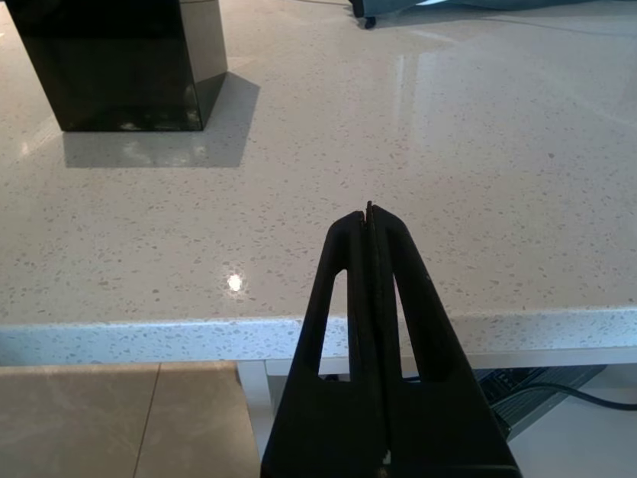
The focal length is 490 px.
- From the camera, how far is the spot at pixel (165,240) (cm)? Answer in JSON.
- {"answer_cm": 31.4}
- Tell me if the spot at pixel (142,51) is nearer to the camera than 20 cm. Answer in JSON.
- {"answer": false}
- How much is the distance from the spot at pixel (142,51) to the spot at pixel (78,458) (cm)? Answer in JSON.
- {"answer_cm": 95.7}
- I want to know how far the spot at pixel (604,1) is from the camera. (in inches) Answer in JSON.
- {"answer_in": 24.2}
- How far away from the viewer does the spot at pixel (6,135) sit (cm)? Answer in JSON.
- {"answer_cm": 42.1}
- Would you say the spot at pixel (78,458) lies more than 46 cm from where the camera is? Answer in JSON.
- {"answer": true}
